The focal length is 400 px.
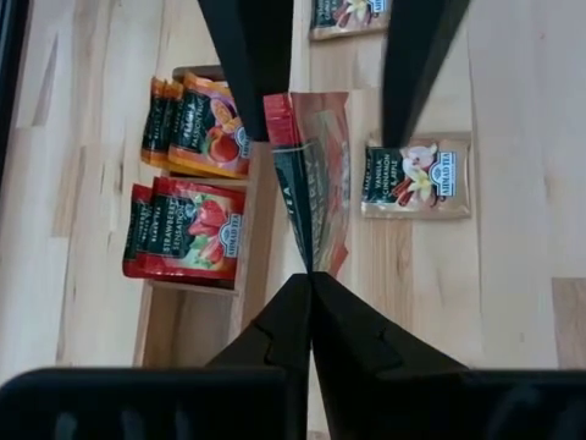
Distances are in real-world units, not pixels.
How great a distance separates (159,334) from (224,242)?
8.6 cm

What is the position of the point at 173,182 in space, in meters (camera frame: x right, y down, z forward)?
(-0.083, -0.026, 0.273)

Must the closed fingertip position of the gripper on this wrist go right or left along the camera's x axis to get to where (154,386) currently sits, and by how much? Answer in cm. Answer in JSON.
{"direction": "left", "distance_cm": 1.8}

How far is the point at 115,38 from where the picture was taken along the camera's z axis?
0.392 m

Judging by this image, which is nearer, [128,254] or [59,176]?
[128,254]

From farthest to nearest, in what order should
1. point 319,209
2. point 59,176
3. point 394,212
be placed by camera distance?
point 59,176
point 394,212
point 319,209

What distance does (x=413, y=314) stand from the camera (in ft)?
0.929

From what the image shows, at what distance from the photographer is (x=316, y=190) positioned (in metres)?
0.103

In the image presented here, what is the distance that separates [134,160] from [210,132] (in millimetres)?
119

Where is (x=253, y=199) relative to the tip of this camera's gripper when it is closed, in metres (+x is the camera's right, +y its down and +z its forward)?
(-0.033, -0.034, 0.167)

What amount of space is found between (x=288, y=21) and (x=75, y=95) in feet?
1.212

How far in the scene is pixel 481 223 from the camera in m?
0.283

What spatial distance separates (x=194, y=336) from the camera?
0.311 metres

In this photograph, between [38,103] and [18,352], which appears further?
[38,103]

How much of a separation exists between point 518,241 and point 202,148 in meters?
0.228

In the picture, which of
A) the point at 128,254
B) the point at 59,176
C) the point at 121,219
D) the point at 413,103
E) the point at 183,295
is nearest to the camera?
the point at 413,103

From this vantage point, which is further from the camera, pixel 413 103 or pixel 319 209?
pixel 319 209

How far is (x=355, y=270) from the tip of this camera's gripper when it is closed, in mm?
193

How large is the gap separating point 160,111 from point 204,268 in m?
0.117

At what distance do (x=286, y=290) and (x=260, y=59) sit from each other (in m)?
0.055

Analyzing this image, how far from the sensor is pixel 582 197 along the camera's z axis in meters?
0.271

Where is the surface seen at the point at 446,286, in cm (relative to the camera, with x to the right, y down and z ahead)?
(10.7, 4.7, 28.1)

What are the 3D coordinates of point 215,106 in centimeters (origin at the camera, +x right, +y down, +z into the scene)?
(-5.6, -8.2, 28.5)

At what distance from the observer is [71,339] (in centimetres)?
34.4

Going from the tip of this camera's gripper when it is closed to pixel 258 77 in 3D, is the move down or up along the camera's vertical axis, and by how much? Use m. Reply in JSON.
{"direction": "up", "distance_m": 0.054}

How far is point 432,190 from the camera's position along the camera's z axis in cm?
29.0

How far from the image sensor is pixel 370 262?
296 mm
